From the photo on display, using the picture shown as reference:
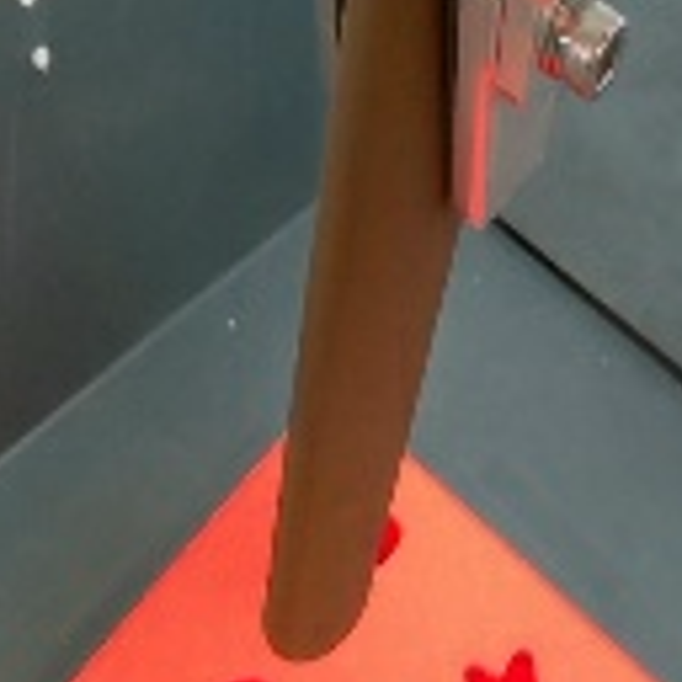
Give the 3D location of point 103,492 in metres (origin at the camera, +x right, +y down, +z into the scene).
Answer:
(-0.101, 0.048, 0.364)

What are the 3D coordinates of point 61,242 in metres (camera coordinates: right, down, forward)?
(-0.119, -0.032, 0.360)

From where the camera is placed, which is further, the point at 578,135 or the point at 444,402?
the point at 578,135

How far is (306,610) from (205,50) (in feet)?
0.79

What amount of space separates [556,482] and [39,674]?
0.23m

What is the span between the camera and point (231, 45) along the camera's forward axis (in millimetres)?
399

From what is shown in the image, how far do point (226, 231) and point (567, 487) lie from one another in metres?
0.20

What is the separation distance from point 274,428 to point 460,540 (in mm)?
113

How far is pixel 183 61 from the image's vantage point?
1.248 ft

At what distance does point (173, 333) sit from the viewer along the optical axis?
1.362 ft

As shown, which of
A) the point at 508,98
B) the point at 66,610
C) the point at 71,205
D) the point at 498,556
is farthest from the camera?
the point at 71,205

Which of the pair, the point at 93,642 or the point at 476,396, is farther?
the point at 476,396

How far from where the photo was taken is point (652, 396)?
434 millimetres

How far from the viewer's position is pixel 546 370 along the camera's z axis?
1.426 ft

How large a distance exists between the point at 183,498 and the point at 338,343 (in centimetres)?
22.4

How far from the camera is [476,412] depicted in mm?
413

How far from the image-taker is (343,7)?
5.29 inches

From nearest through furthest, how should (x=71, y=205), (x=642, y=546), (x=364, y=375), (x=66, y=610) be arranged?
1. (x=364, y=375)
2. (x=66, y=610)
3. (x=71, y=205)
4. (x=642, y=546)

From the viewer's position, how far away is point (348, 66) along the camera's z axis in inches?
5.15

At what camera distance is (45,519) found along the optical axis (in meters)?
0.35

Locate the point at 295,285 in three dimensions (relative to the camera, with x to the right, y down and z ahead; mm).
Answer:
(-24, -23, 444)

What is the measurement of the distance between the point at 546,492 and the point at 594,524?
2.5 centimetres

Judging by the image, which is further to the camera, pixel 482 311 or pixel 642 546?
pixel 482 311
